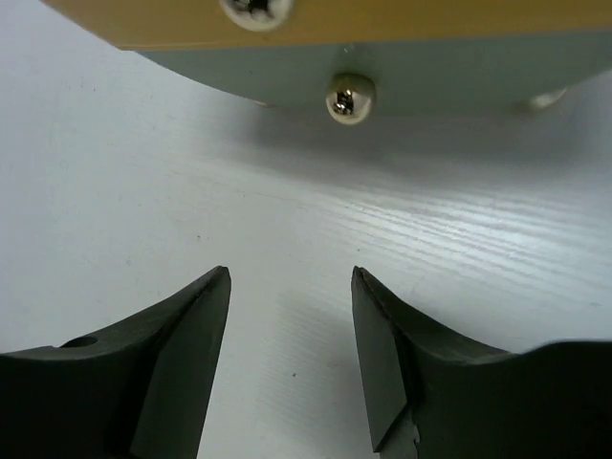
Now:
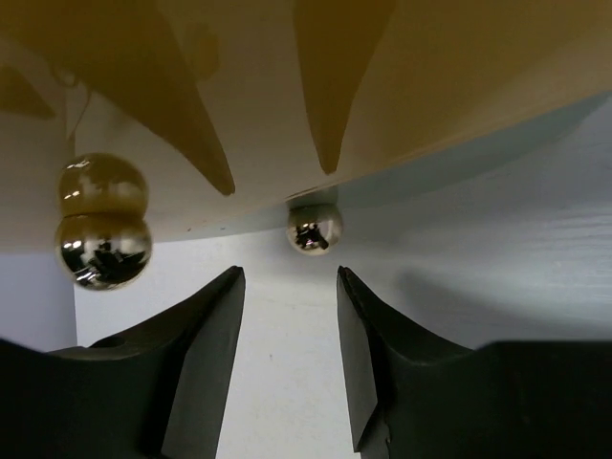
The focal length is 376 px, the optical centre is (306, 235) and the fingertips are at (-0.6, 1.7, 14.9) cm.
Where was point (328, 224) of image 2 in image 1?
[366, 98]
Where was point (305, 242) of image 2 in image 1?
[340, 106]
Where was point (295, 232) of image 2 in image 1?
[335, 98]
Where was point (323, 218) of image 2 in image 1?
[364, 91]
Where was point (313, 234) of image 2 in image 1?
[350, 101]
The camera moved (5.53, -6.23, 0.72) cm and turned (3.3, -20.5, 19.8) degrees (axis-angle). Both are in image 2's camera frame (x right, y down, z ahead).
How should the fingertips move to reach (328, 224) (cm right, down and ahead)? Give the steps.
Match in image 1: (366, 98)
Lens distortion: small
With the camera's turn undone = (366, 98) rotated by (-3.3, 20.5, -19.8) degrees = (459, 71)
Parallax in y = 71 - 224 = -153 px
Pixels from centre = 71 - 235 = -164 px
Depth = (focal length × move down - pixels from centre × move ahead) / parallax = (376 × (-6.23) - (-164) × 0.72) / (-153) = (-2342.48 - (-118.08)) / (-153) = -2224.4 / (-153) = 14.5 cm
Right of the camera = (x - centre x) × depth / focal length = (328 - 306) × 14.5 / 376 = 0.8 cm
Down from the camera = (y - centre y) × depth / focal length = (224 - 235) × 14.5 / 376 = -0.4 cm
From the fingertips = (right, down, depth) - fingertips = (0.8, -0.4, 14.5) - (-0.6, 1.7, 14.9) = (1.4, -2.1, -0.4) cm
Between the fingers? maybe
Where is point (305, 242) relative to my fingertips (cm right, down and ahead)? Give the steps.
Match in image 1: (340, 106)
Lens distortion: small
With the camera's turn undone = (340, 106) rotated by (-3.3, 20.5, -19.8) degrees = (434, 92)
Parallax in y = 92 - 242 = -150 px
Pixels from centre = 92 - 235 = -143 px
Depth = (focal length × move down - pixels from centre × move ahead) / parallax = (376 × (-6.23) - (-143) × 0.72) / (-150) = (-2342.48 - (-102.96)) / (-150) = -2239.52 / (-150) = 14.9 cm
Right of the camera = (x - centre x) × depth / focal length = (305 - 306) × 14.9 / 376 = 0.0 cm
Down from the camera = (y - centre y) × depth / focal length = (242 - 235) × 14.9 / 376 = 0.3 cm
From the fingertips = (right, down, depth) - fingertips = (0.0, 0.3, 14.9) - (-0.6, 1.7, 14.9) = (0.6, -1.4, 0.0) cm
Between the fingers? maybe
